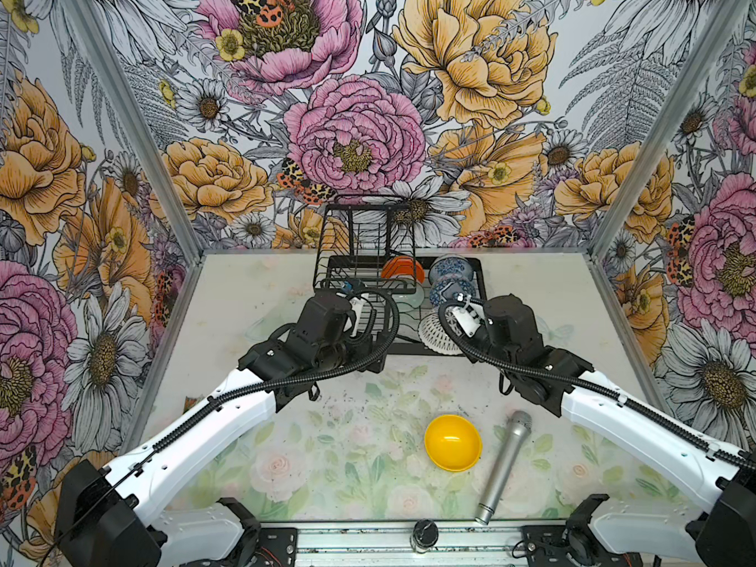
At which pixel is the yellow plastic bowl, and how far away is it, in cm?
(452, 443), 85.6 cm
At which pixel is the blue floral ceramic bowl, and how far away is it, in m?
(449, 264), 1.132 m
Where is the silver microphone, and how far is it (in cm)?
(520, 424), 86.5 cm
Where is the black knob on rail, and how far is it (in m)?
(425, 532), 0.685 m
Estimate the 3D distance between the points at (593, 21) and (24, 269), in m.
1.108
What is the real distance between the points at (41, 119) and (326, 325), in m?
0.611
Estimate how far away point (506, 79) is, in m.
0.907
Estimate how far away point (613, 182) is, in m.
1.105
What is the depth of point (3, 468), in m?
0.638
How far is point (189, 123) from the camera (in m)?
0.973
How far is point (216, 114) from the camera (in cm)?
96.1
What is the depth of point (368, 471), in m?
0.845
